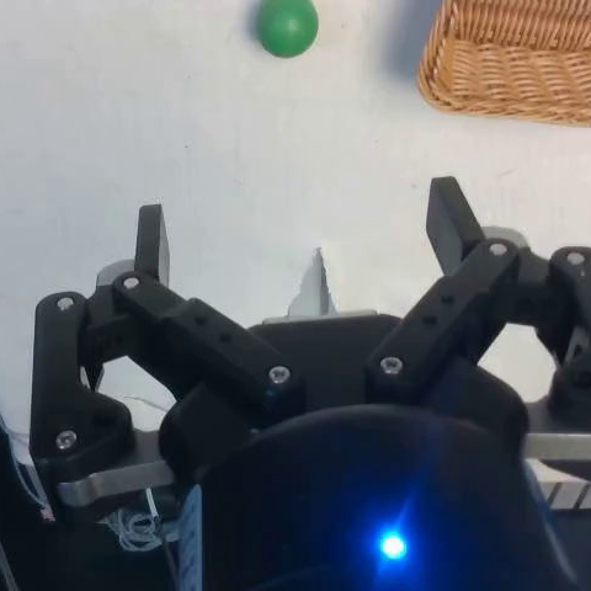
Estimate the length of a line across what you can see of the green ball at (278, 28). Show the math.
Real size ≈ 4.5 cm
Endpoints: (253, 28), (318, 28)
Size in the image = 318 − 253 = 65 px
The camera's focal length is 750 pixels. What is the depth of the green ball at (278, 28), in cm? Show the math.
Distance = focal length × real size / size in the image = 750 × 4.5 / 65 = 51.9 cm
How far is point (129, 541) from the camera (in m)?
1.162
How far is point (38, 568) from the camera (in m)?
1.201
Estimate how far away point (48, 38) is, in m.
0.557
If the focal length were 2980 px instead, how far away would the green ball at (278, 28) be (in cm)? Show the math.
Distance = focal length × real size / size in the image = 2980 × 4.5 / 65 = 206.3 cm
